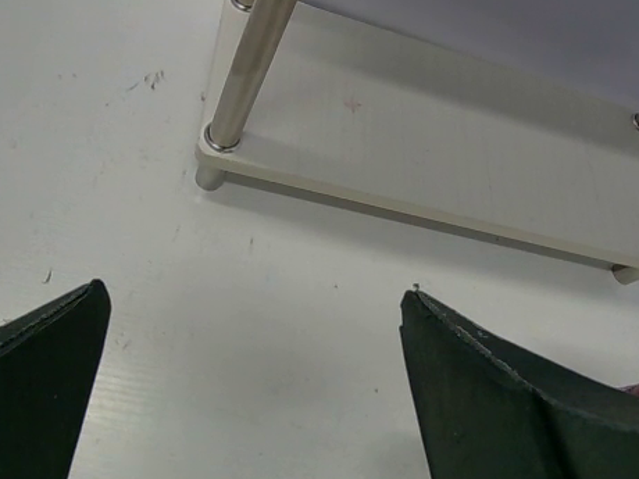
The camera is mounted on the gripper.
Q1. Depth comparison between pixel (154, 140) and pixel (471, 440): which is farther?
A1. Pixel (154, 140)

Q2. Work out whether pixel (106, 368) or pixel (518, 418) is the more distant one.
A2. Pixel (106, 368)

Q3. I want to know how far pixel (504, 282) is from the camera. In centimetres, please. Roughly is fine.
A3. Approx. 55 cm

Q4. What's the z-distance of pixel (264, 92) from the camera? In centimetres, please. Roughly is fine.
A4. Approx. 46 cm

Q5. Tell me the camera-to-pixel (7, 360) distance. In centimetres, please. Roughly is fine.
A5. Approx. 9 cm

